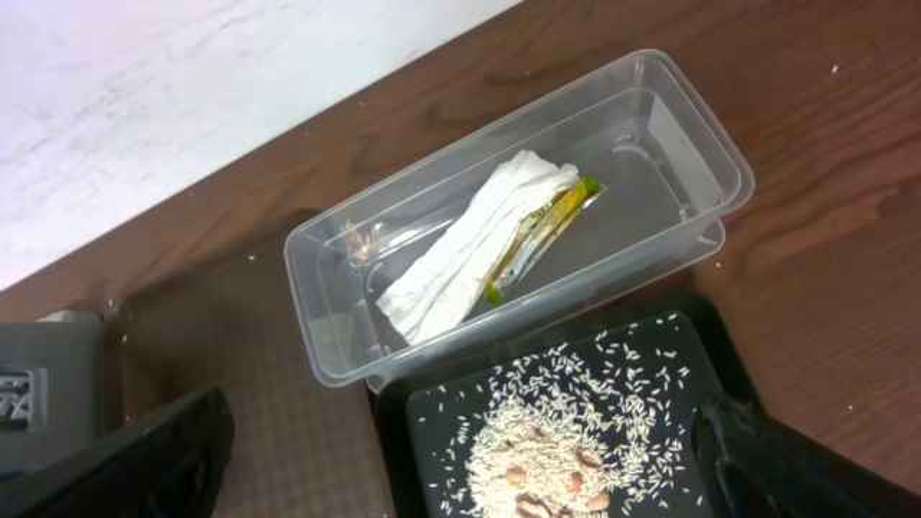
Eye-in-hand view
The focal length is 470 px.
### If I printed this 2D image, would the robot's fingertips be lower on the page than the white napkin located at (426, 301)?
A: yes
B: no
A

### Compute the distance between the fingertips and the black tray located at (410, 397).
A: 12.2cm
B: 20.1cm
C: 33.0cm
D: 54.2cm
C

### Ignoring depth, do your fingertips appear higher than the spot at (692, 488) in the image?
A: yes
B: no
A

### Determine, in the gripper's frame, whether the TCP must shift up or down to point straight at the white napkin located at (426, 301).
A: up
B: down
B

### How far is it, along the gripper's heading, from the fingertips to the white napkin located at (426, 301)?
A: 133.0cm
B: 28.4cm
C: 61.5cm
B

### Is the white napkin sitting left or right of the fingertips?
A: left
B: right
A

